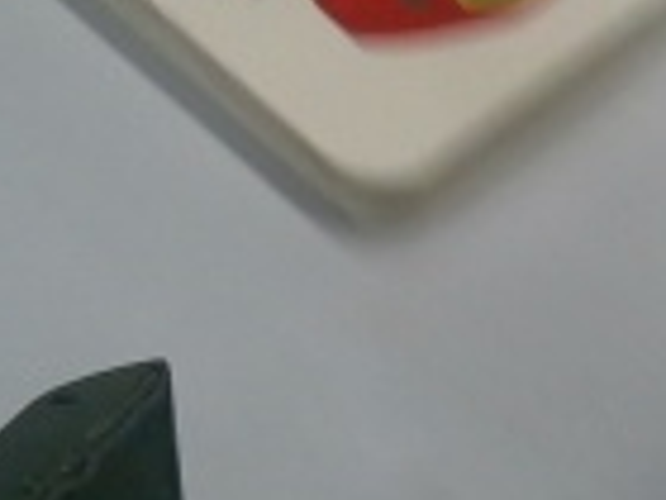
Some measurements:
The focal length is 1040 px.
Query: How much more distant than the point at (335, 488) is the point at (382, 188) in centimeters? Digits only.
Result: 2.6
Query: How far is the point at (592, 159) from me, looking through this camera in centimeters? Digits only.
Result: 15.5
Query: The point at (430, 259) — depth in centimeters? Digits only.
Result: 14.7
Query: Distance of the point at (520, 164) from the lens in centimeters? Digits only.
Result: 15.5
